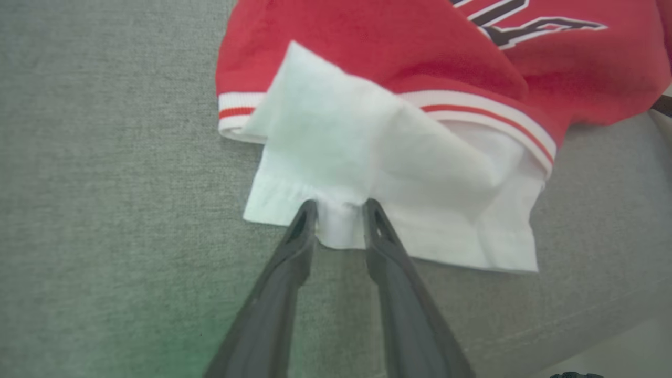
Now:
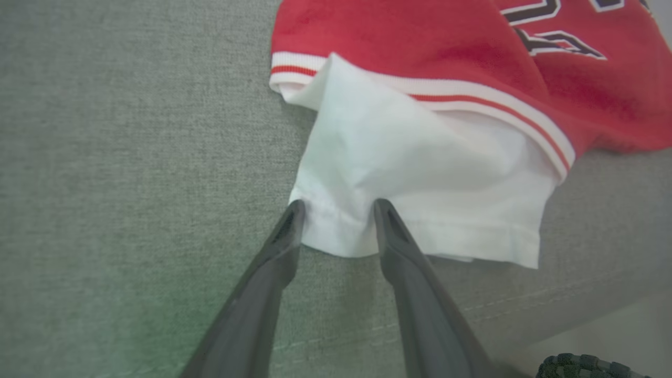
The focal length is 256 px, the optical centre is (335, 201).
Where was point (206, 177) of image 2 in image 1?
[133, 231]
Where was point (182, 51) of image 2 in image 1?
[115, 93]
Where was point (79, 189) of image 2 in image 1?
[0, 250]
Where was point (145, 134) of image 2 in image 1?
[68, 187]
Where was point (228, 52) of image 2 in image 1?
[166, 90]
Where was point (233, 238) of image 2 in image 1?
[162, 298]
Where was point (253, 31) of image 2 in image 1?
[196, 65]
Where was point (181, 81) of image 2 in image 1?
[112, 126]
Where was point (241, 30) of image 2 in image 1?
[183, 66]
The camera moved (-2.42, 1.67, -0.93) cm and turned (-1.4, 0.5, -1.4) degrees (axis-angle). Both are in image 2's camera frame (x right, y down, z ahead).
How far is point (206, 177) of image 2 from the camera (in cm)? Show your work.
In image 1: (133, 231)
Lens distortion: small
Without the rotation = (133, 231) rotated by (1.4, -0.5, 1.4) degrees = (129, 220)
Shift in x = 129 - 206 = -77 px
Pixels from centre = 129 - 335 = -206 px
Depth = (focal length · move right - pixels from centre · move ahead) / shift = (256 · (-2.42) - (-206) · (-0.93)) / (-77) = (-619.52 - 191.58) / (-77) = -811.1 / (-77) = 10.5 cm
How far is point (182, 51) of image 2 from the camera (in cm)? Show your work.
In image 1: (115, 93)
Lens distortion: too large to triangulate
Depth by eye ≈ 11.1 cm
